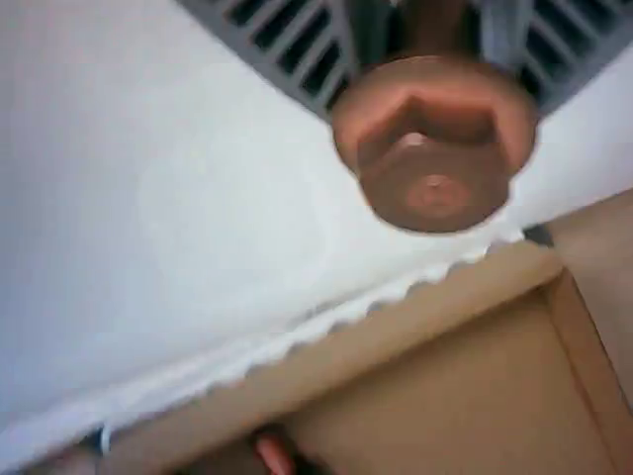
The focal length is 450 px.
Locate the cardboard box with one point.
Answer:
(464, 395)

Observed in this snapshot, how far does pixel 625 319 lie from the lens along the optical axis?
264mm

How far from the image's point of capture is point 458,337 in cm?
27.7

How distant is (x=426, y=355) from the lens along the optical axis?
0.278 metres

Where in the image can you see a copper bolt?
(432,149)

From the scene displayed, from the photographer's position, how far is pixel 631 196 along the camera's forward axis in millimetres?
268

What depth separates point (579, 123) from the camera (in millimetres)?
267
